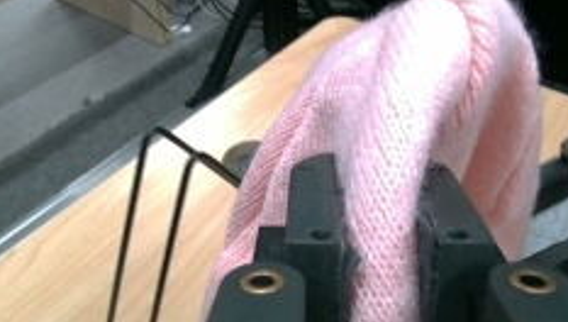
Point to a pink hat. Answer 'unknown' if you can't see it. (405,169)
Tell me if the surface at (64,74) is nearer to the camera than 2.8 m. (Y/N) Y
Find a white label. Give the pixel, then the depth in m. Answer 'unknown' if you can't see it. unknown
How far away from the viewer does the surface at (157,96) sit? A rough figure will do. 1.49 m
